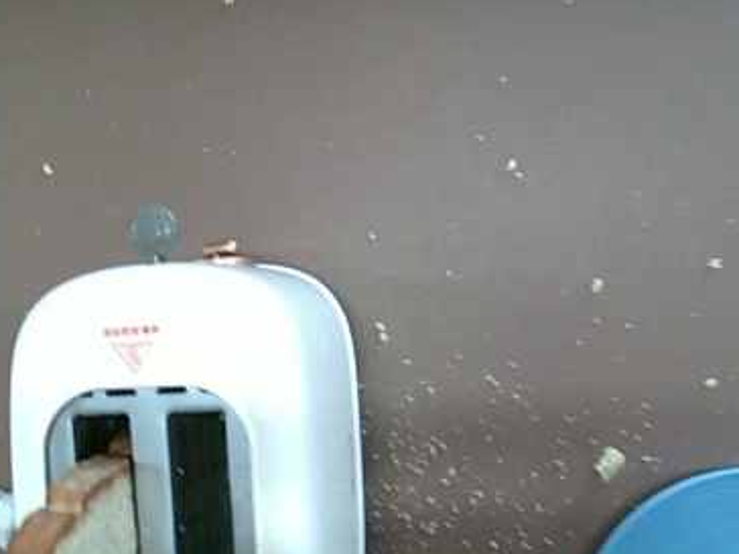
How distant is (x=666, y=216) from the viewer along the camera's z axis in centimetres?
46.1

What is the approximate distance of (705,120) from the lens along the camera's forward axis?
46.0cm

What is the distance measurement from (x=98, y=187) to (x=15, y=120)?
0.070m

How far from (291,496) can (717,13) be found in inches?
14.39

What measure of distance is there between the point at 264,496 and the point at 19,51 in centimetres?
34.9

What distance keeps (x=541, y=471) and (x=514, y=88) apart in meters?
0.229

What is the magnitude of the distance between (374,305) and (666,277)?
0.173 metres

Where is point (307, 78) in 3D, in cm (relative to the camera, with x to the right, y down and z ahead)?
(-3.8, -12.0, 48.6)

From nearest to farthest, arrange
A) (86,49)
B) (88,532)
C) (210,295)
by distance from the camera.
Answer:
1. (88,532)
2. (210,295)
3. (86,49)

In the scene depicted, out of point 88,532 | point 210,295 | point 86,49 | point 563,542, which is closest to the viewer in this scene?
point 88,532

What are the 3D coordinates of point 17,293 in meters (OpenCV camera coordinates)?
(-0.225, 0.011, 0.502)

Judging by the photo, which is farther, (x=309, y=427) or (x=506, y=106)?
(x=506, y=106)

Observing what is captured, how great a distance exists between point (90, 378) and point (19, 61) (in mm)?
276

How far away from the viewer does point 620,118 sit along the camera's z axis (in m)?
0.465

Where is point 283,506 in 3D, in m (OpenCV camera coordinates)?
(-0.035, 0.094, 0.317)

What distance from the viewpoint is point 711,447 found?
0.454 meters

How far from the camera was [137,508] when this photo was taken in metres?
0.327

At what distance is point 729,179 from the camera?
458mm

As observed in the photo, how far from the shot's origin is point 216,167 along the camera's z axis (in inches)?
19.30

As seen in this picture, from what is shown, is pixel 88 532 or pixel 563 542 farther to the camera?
pixel 563 542

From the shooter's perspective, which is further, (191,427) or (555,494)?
(555,494)

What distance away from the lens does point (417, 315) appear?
1.557ft

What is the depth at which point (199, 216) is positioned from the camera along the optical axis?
0.490m
